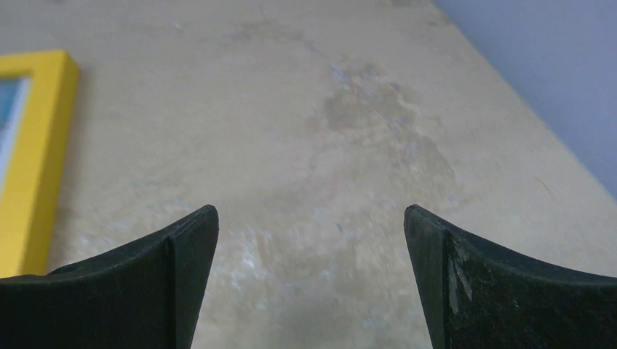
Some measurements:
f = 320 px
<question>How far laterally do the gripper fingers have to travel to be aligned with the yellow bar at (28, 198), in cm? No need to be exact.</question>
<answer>Left 17 centimeters</answer>
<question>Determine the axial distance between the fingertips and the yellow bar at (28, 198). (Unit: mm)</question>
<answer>~27 millimeters</answer>
